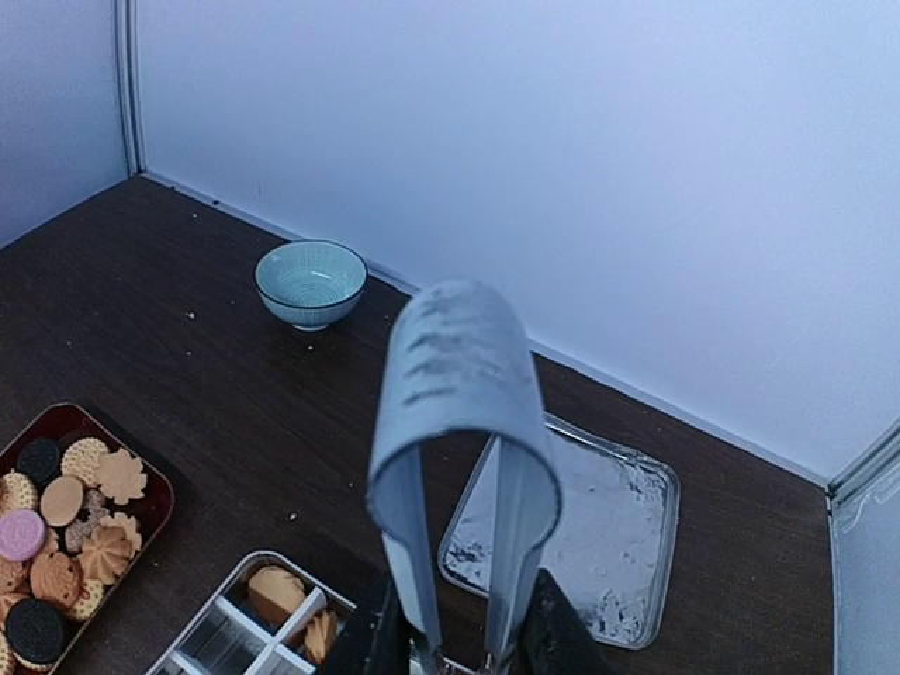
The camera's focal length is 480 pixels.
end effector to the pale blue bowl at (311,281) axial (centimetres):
40.3
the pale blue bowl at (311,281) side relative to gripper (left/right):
left
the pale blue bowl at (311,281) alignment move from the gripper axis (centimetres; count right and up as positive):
(-15.6, -5.6)
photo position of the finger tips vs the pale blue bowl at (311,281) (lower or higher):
lower
